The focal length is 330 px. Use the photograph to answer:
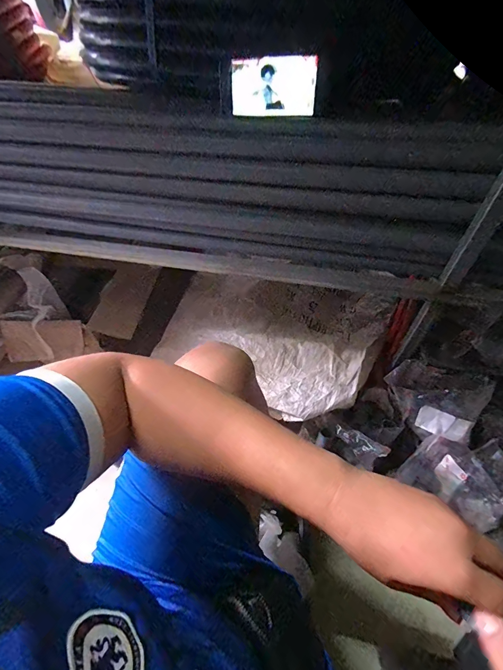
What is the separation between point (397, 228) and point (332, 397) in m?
0.328

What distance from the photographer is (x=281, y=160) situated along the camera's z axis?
0.528 m

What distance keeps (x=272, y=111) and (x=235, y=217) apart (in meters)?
0.169

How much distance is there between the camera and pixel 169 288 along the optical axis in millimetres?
921

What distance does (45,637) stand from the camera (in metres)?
0.169

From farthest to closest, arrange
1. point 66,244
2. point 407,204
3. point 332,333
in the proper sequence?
point 332,333
point 66,244
point 407,204

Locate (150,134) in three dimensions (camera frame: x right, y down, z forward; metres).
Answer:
(-0.168, -0.335, 0.559)

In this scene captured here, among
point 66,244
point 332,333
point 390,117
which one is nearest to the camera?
point 390,117

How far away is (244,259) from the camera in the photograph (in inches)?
24.36

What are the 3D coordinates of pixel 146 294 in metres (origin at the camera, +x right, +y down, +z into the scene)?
(-0.276, -0.106, 0.881)

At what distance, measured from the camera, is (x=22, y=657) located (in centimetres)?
15.4

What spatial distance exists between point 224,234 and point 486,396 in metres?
0.573

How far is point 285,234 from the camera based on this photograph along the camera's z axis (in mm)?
584

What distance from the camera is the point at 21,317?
0.837 metres

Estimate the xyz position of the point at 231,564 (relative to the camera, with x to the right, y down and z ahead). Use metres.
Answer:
(-0.024, 0.273, 0.397)

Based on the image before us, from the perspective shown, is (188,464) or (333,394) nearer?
(188,464)

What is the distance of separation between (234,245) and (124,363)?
1.160 ft

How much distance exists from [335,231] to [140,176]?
35.1 cm

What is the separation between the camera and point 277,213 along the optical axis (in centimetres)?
57.1

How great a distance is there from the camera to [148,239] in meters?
0.632

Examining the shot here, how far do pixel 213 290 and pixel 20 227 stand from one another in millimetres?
445

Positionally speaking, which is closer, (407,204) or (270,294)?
(407,204)

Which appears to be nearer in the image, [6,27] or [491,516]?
[491,516]
